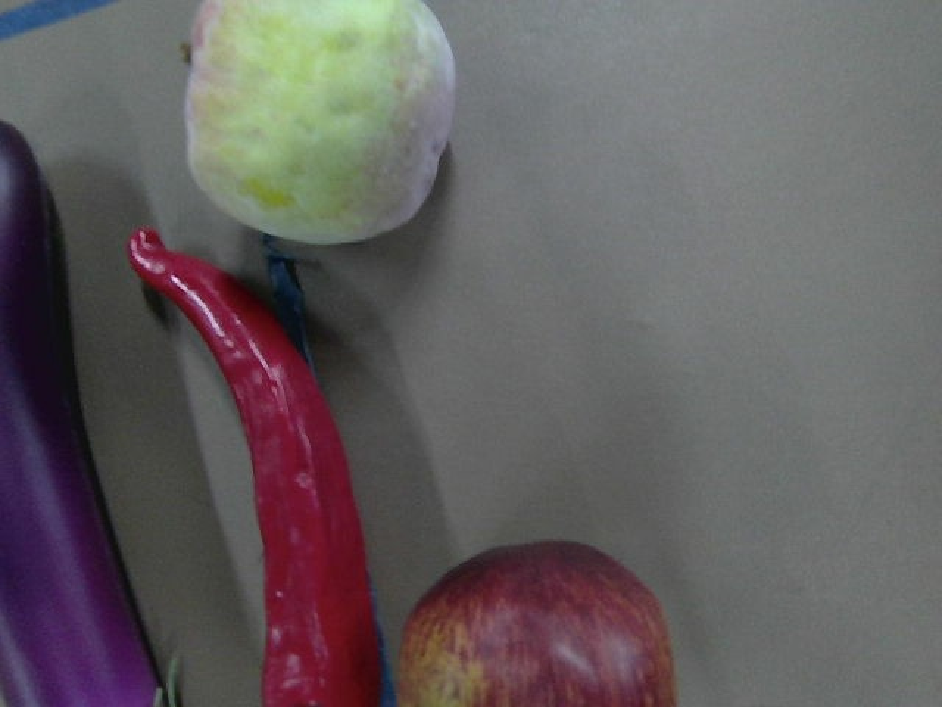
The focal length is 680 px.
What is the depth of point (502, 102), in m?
0.224
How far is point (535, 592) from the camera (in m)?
0.159
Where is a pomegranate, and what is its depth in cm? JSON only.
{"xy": [536, 626], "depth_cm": 15.3}
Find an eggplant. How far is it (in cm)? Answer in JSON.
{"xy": [46, 486], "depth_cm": 20.6}
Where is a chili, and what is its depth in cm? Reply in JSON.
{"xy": [296, 486], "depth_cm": 19.5}
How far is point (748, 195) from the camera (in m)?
0.215
